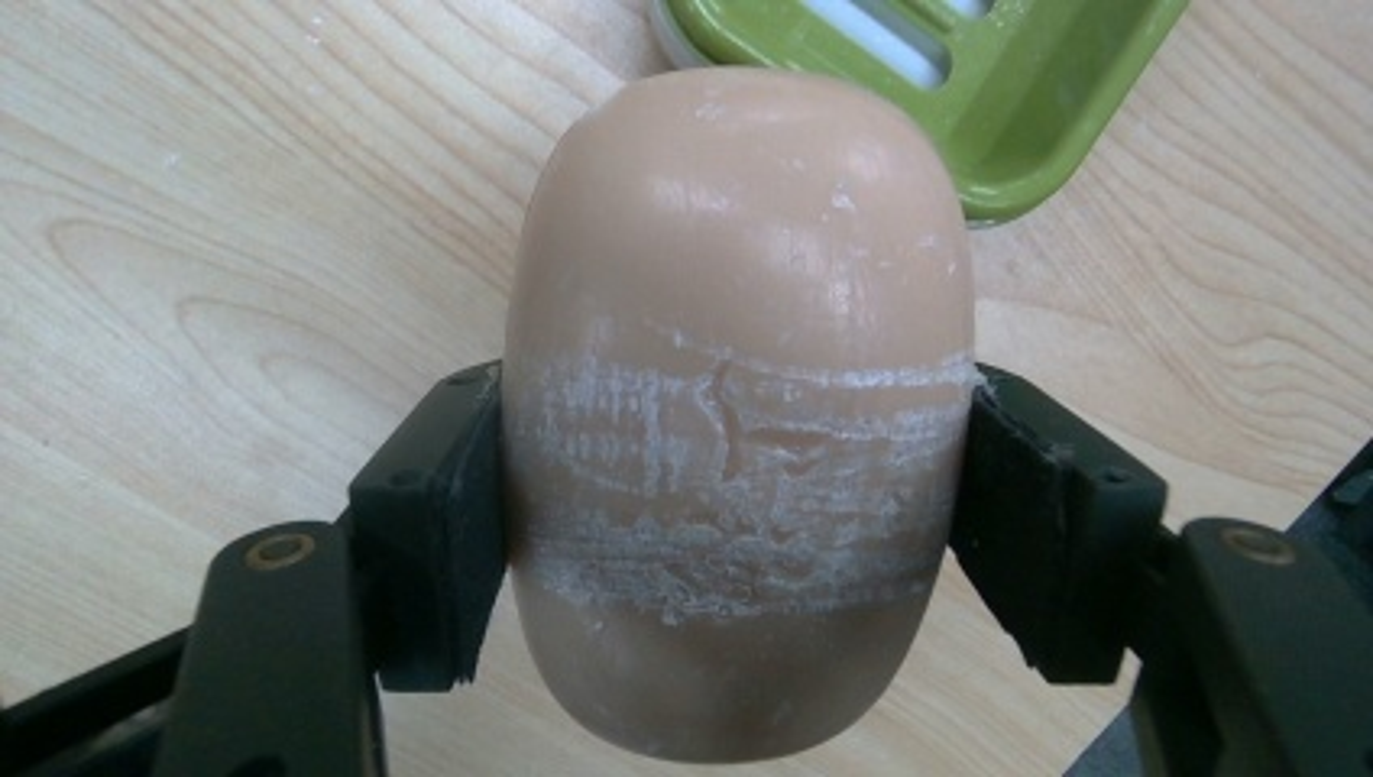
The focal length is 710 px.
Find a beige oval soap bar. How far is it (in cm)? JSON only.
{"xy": [736, 383], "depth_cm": 7.0}
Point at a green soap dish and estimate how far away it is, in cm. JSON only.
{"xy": [1008, 72], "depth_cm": 15.9}
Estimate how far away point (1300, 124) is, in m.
0.175
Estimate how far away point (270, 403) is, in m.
0.169
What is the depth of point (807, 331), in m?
0.069
